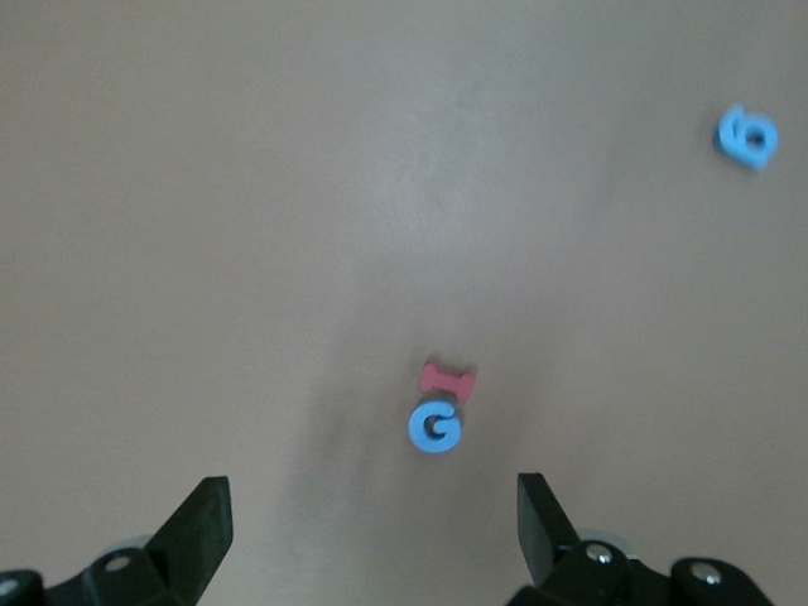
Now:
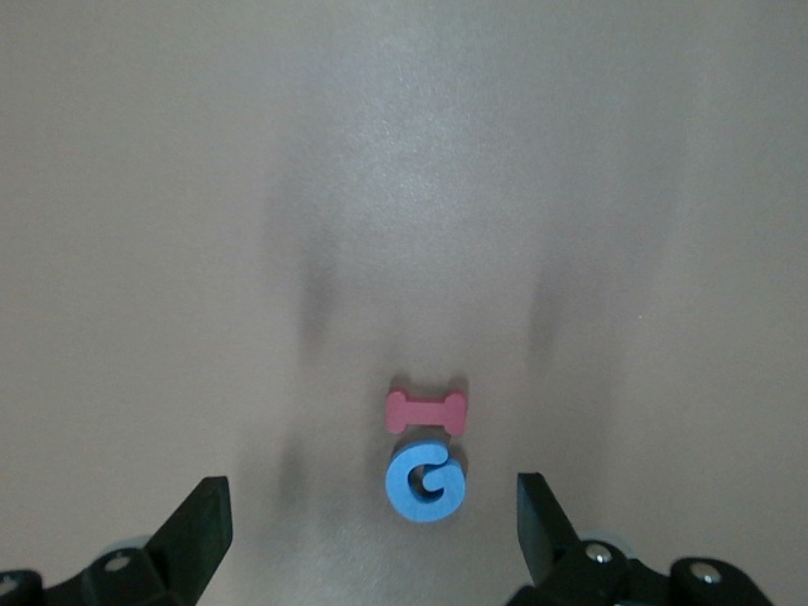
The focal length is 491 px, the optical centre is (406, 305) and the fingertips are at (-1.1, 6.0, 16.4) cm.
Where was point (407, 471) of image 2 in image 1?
[424, 417]
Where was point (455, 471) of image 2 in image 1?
[456, 423]
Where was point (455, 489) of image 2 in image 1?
[454, 434]
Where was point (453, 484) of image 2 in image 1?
[454, 431]
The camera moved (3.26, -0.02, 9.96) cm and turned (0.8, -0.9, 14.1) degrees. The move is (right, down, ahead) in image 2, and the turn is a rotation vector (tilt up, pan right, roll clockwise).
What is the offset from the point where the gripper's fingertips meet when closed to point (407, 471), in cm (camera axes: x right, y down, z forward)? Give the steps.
Same point in image 1: (424, 417)
Lens distortion: small
With the camera's turn undone = (424, 417) rotated by (-0.8, 0.9, -14.1) degrees = (459, 416)
Parallax in y = 416 − 471 = -55 px
Pixels from centre = 416 − 305 = 111 px
Depth = (focal length × move down − pixels from centre × move ahead) / parallax = (491 × (-0.02) − 111 × 9.96) / (-55) = (-9.82 − 1105.56) / (-55) = -1115.38 / (-55) = 20.3 cm
Right of the camera = (x − centre x) × depth / focal length = (407 − 406) × 20.3 / 491 = 0.0 cm
Down from the camera = (y − centre y) × depth / focal length = (471 − 305) × 20.3 / 491 = 6.9 cm
From the fingertips = (right, down, depth) − fingertips = (0.0, 6.9, 20.3) − (-1.1, 6.0, 16.4) = (1.1, 0.9, 3.9) cm
Is that point where the fingertips would close? no
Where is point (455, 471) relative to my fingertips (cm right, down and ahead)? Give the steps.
Same point in image 1: (456, 423)
Lens distortion: small
With the camera's turn undone = (456, 423) rotated by (-0.8, 0.9, -14.1) degrees = (492, 414)
Parallax in y = 414 − 471 = -57 px
Pixels from centre = 414 − 305 = 109 px
Depth = (focal length × move down − pixels from centre × move ahead) / parallax = (491 × (-0.02) − 109 × 9.96) / (-57) = (-9.82 − 1085.64) / (-57) = -1095.46 / (-57) = 19.2 cm
Right of the camera = (x − centre x) × depth / focal length = (455 − 406) × 19.2 / 491 = 1.9 cm
Down from the camera = (y − centre y) × depth / focal length = (471 − 305) × 19.2 / 491 = 6.5 cm
From the fingertips = (right, down, depth) − fingertips = (1.9, 6.5, 19.2) − (-1.1, 6.0, 16.4) = (3.0, 0.5, 2.8) cm
Is that point where the fingertips would close? no
